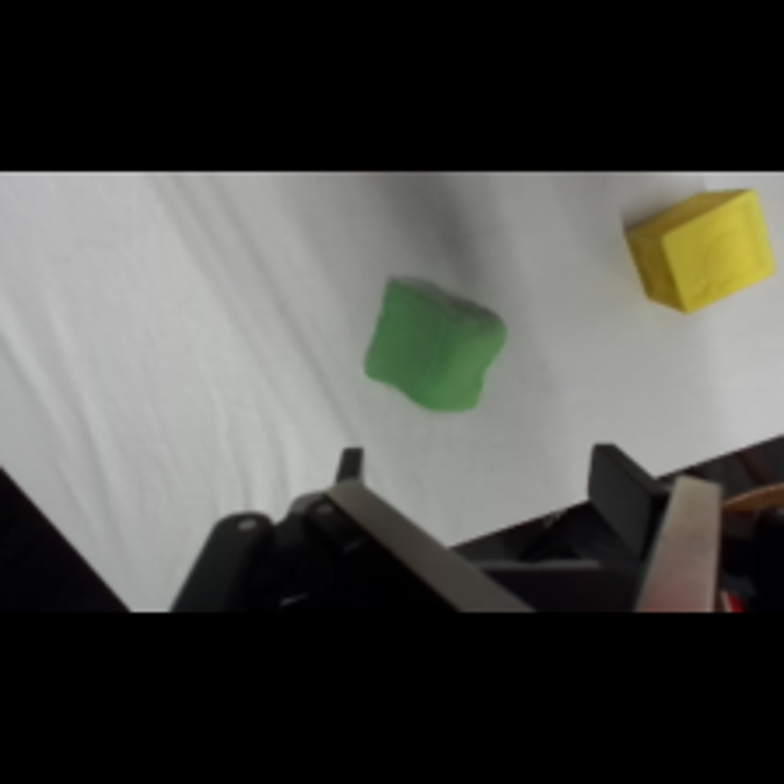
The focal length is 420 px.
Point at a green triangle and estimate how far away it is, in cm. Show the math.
Location: (432, 344)
Edges: (380, 322), (485, 371)
Span in pixels = √((485 − 380)² + (371 − 322)²) = 116 px
Physical span ≈ 8.8 cm
Depth = focal length × physical span / span in pixels = 420 × 8.8 / 116 = 31.9 cm
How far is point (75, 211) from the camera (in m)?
0.320
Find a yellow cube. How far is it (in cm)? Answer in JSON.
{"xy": [705, 250], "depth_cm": 26.3}
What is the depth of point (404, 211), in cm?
30.9
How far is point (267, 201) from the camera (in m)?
0.311
